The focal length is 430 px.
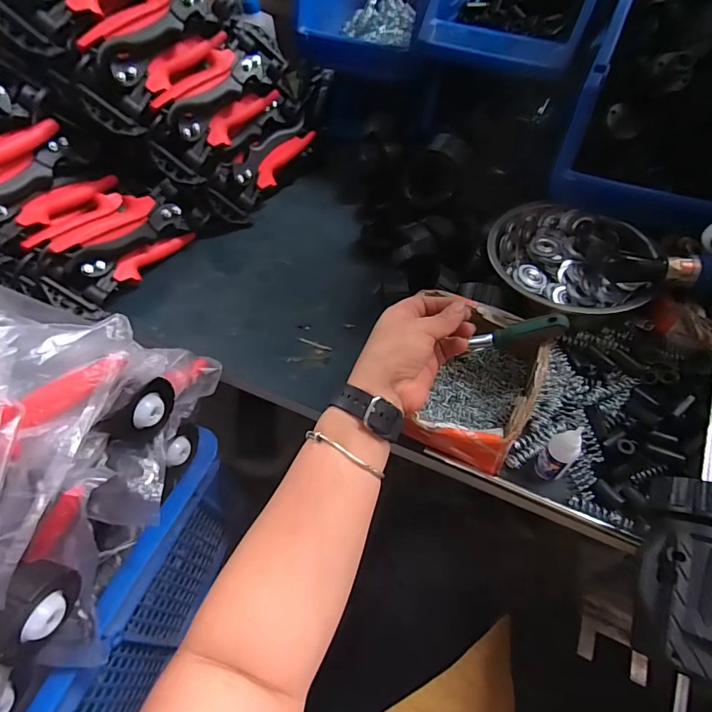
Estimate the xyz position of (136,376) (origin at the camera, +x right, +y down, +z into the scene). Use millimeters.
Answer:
(-200, 19, 395)

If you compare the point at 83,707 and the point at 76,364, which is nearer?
the point at 76,364

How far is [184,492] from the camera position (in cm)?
50.7

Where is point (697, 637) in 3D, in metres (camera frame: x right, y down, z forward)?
(0.215, 0.178, 0.262)

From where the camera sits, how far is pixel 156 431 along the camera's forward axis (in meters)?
0.445

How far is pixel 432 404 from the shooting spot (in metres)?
0.449

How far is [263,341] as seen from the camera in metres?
0.529

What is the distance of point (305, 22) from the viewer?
0.646 m

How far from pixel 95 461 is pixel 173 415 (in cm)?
9.0

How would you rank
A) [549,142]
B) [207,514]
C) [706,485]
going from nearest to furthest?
[706,485] < [549,142] < [207,514]

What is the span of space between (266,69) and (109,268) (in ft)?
1.150

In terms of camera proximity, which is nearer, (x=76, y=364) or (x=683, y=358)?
(x=76, y=364)

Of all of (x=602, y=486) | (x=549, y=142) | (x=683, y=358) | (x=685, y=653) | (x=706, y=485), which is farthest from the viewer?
(x=549, y=142)

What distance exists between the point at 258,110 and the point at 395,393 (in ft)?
1.705

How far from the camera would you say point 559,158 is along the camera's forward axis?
49.3 cm

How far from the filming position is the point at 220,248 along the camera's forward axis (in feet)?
2.097

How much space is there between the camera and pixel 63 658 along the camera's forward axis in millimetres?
397

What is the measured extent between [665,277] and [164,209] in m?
0.604

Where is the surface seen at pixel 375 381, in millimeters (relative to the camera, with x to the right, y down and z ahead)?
(15, 20, 328)

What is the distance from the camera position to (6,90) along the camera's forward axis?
0.511 meters

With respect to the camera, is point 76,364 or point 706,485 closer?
point 706,485

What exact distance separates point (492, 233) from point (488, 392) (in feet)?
0.633

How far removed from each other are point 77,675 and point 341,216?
63.2 centimetres
